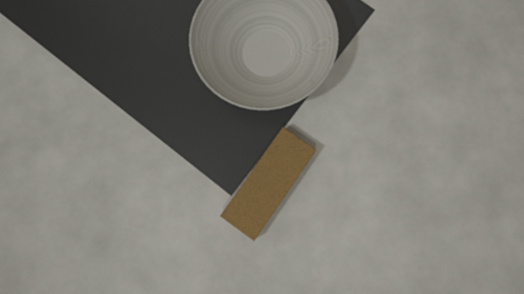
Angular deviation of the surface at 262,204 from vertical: 90 degrees
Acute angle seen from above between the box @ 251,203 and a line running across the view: 55 degrees
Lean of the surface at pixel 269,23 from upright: 49 degrees
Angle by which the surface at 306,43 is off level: 43 degrees
